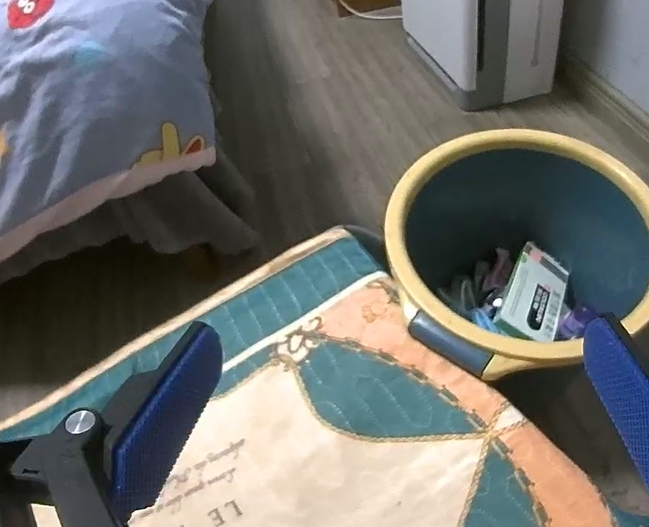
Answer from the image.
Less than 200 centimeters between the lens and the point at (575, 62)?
Yes.
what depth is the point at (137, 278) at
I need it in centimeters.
Approx. 76 centimeters.
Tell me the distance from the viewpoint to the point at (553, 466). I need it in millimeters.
Approx. 260 millimeters.
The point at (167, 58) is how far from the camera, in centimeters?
Approx. 39 centimeters.
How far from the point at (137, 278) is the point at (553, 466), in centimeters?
Approx. 70 centimeters.
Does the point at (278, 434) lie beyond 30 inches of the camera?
No.
